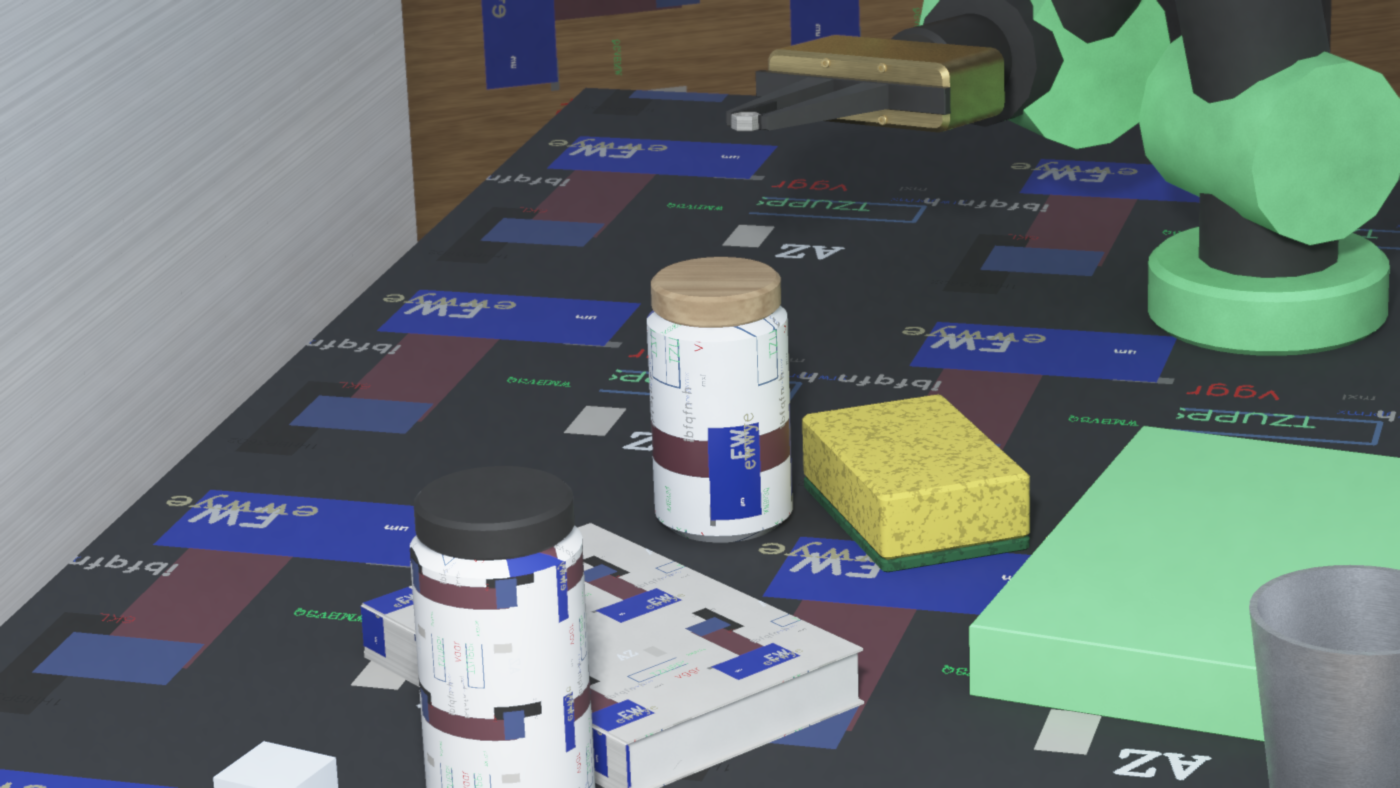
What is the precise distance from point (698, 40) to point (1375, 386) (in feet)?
7.629

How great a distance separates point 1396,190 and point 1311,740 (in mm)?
851

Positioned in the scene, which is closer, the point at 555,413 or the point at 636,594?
the point at 636,594

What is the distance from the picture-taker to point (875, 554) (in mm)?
1635

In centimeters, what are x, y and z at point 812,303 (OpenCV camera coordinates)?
(6.2, -5.0, 197.2)

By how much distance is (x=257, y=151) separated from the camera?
219.3 cm

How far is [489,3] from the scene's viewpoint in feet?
13.157

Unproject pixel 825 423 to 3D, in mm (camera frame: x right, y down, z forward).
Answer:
(60, 14, 1701)

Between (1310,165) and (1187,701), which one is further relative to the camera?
(1310,165)

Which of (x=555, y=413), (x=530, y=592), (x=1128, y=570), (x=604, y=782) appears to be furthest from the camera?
(x=555, y=413)

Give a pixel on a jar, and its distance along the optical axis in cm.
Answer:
(501, 631), 132.7 cm

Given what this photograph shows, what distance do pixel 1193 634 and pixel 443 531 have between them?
1.117ft

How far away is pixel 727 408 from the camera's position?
1.638 m

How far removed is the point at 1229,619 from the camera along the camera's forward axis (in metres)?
1.491

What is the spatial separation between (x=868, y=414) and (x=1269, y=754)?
1.311ft

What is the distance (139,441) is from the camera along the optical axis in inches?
80.90

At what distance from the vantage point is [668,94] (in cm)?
236.4

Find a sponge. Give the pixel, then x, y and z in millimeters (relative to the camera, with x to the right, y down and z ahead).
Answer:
[916,483], at (98, 41, 1628)

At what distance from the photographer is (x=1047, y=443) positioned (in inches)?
69.61
